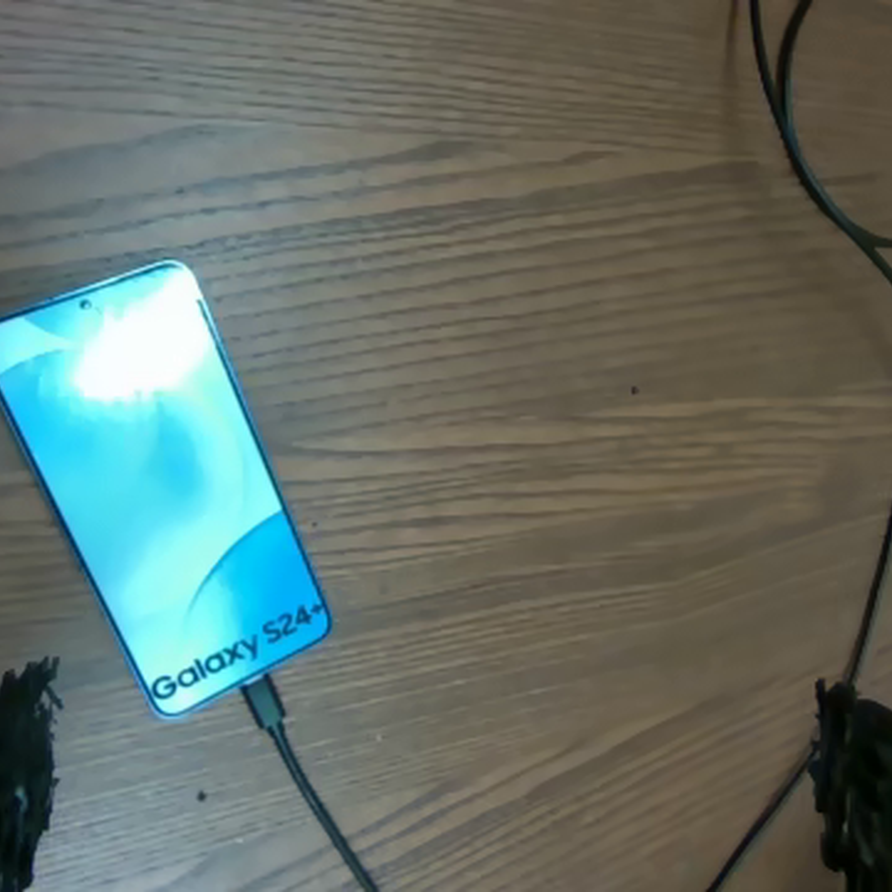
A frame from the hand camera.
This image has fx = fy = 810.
| fingertip approach offset of the phone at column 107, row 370 | 19.1 cm |
| the phone lateral offset from jaws | 11.6 cm left |
